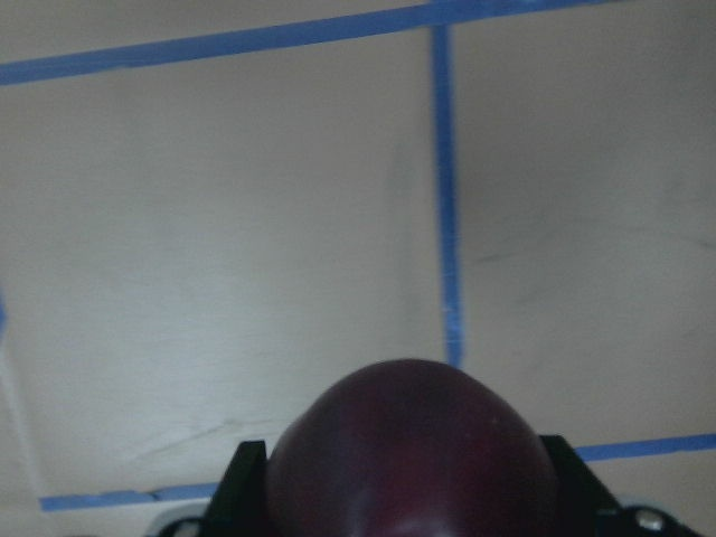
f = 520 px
what depth is the point at column 85, row 320 at
Answer:
0.279 m.
Report the depth value at the point at column 442, row 307.
Answer:
0.274 m.
What depth would a depth sensor at the camera report for the point at column 444, row 434?
Answer:
0.136 m.
